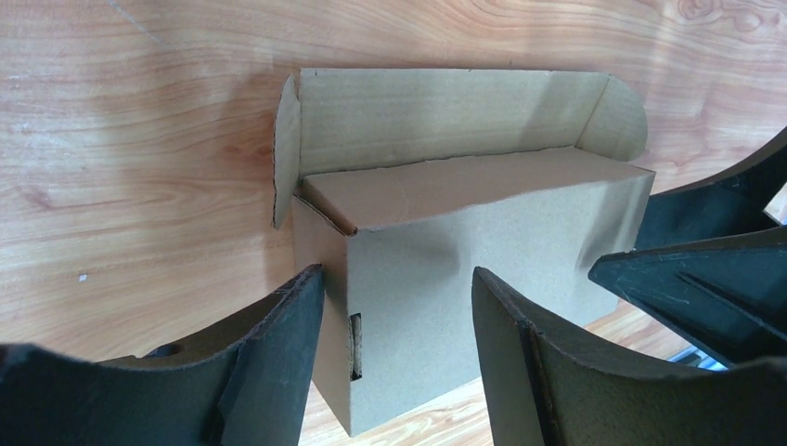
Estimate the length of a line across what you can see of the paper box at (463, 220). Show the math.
Physical span ≈ 14.1 cm
Opposite edges: (463, 70), (463, 383)
Span in the image = 383 − 70 = 313 px
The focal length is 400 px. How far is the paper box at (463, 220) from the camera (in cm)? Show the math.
Depth = focal length × physical span ÷ span in the image = 400 × 14.1 ÷ 313 = 18.0 cm
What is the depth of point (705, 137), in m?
0.34
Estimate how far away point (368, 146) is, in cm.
17.0
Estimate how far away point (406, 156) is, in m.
0.18
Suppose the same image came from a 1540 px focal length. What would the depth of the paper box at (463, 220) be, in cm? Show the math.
Depth = focal length × physical span ÷ span in the image = 1540 × 14.1 ÷ 313 = 69.4 cm
